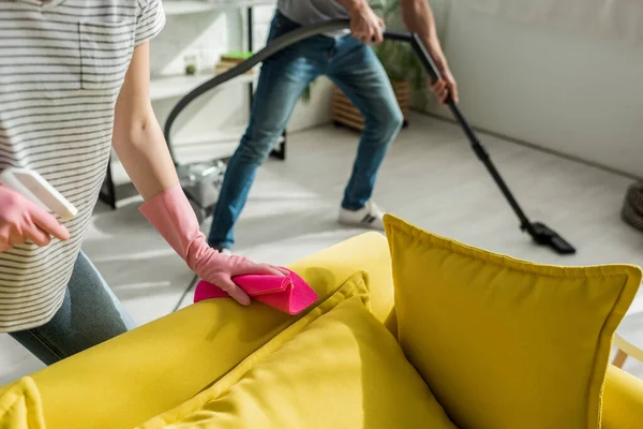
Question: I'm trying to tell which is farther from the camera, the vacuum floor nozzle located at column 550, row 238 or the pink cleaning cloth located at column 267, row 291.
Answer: The vacuum floor nozzle, it's more distant.

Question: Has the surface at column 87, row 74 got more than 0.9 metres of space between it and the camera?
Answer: yes

